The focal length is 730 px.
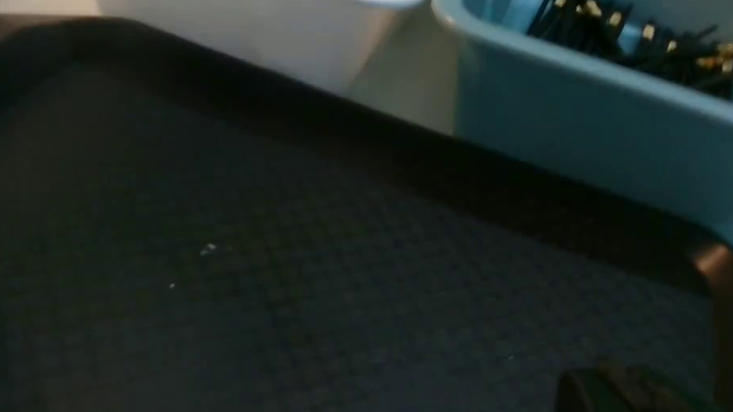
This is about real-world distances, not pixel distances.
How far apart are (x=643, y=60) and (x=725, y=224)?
0.17 meters

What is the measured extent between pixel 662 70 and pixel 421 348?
1.015 ft

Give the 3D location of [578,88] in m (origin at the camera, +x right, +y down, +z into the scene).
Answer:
(0.100, -0.055, 0.349)

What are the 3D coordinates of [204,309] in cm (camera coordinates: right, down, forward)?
(-6.8, 4.3, 30.0)

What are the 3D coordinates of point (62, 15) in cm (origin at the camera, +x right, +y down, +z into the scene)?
(-17.2, -10.8, 41.4)

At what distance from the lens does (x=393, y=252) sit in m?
0.34

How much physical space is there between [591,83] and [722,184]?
8.6 centimetres

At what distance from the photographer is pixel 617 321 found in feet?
1.10

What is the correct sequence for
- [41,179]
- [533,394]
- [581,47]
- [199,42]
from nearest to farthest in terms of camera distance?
[533,394] < [41,179] < [199,42] < [581,47]

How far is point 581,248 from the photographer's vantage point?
371mm

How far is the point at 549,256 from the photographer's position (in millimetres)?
361

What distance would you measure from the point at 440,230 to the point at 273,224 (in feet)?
0.27

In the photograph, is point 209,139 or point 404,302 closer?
point 404,302

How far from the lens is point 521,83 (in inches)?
14.23

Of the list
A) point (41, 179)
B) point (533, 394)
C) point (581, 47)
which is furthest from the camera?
point (581, 47)

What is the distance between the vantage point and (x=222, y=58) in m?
0.42

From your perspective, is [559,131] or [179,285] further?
[559,131]

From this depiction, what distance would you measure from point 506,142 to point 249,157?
0.456 feet

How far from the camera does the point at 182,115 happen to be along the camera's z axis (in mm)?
395

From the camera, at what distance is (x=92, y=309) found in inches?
11.41

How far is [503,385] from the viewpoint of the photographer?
0.976 ft

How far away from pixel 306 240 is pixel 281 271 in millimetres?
24

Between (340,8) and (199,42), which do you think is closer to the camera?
(340,8)
